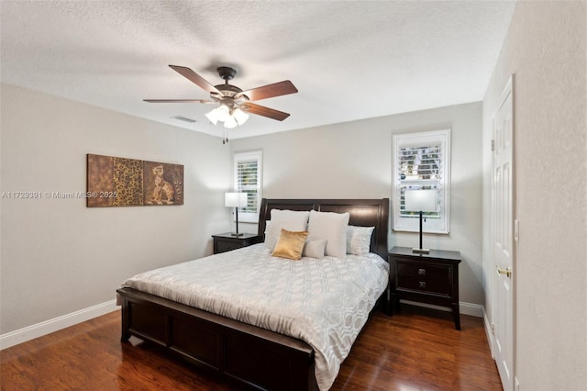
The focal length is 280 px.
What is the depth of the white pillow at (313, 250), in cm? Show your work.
Opposite edges: (303, 249), (325, 249)
Physical span ≈ 26.4 cm
Span in pixels = 325 - 303 = 22 px
Distance from the camera = focal length · physical span / span in pixels = 280 · 26.4 / 22 = 336.0 cm
